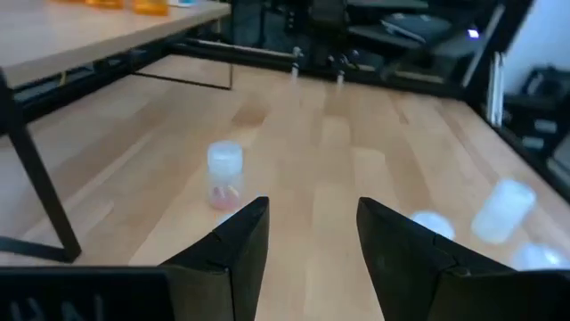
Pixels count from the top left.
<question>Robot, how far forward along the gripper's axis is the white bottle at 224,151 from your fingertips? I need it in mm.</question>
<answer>157</answer>
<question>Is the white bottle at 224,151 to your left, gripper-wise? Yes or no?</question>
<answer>yes</answer>
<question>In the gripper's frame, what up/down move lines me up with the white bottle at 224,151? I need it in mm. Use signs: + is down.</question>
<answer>25</answer>
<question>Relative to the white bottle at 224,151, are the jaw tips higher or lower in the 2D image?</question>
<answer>lower</answer>
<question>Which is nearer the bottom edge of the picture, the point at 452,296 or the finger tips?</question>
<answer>the point at 452,296</answer>
